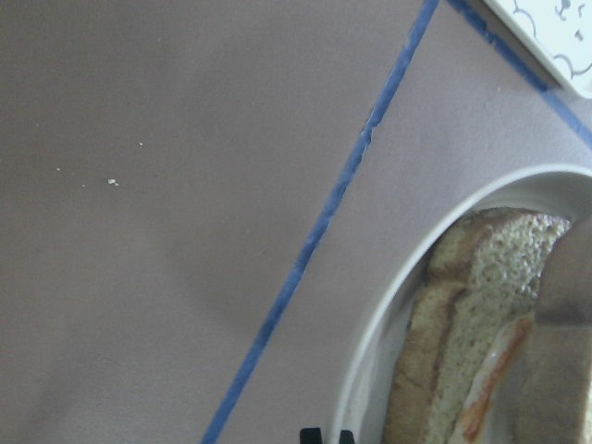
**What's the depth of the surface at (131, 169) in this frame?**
Measured from the camera, the surface at (131, 169) is 0.224 m away.

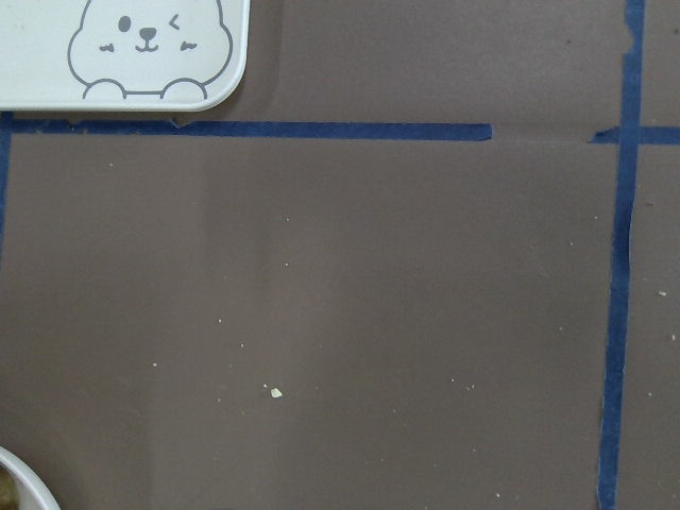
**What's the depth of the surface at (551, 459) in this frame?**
Measured from the camera, the surface at (551, 459) is 0.269 m away.

